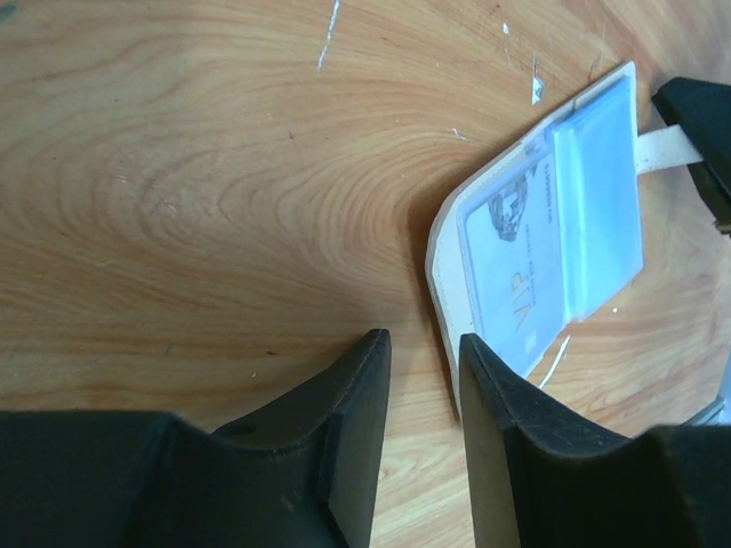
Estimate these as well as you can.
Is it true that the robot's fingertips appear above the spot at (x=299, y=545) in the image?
yes

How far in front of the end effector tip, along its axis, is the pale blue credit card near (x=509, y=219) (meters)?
0.051

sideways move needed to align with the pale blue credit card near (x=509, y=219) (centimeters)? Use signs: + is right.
3.4

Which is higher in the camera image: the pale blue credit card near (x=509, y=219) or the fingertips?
the pale blue credit card near (x=509, y=219)

